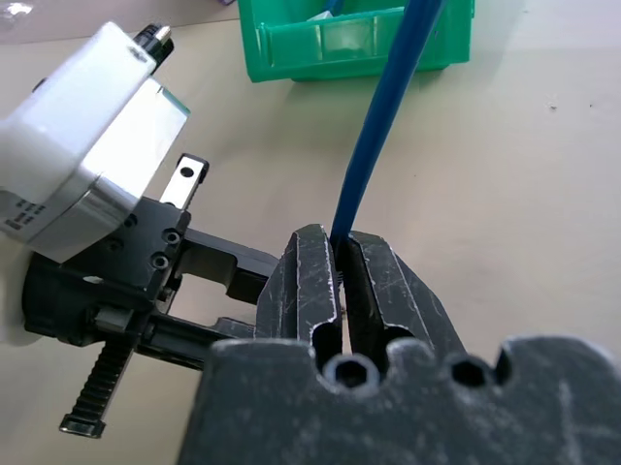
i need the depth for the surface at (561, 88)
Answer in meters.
0.174 meters

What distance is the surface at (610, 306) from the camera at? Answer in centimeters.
12.8 centimeters

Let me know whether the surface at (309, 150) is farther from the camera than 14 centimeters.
Yes

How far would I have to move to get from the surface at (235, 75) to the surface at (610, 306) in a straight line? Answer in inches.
9.8 inches

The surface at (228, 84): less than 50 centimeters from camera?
Yes

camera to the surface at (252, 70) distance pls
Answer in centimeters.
21.1 centimeters

